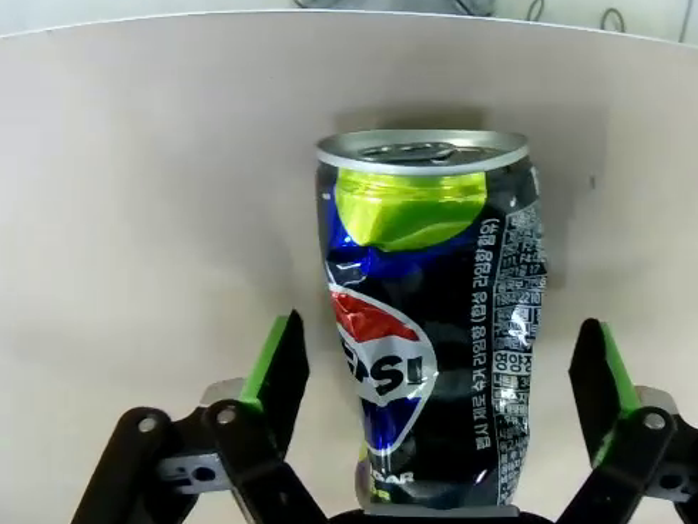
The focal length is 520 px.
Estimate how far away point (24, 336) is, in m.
0.150
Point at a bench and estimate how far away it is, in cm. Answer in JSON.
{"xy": [136, 217], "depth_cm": 14.3}
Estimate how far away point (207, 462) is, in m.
0.088
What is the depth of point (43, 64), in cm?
12.7
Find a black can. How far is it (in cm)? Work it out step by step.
Location: (432, 331)
Opposite edges: (336, 325), (541, 310)
Size in the image = √((541 − 336)² + (325 − 310)²) = 206 px
True size ≈ 4.7 cm
Depth = focal length × true size / size in the image = 520 × 4.7 / 206 = 11.9 cm
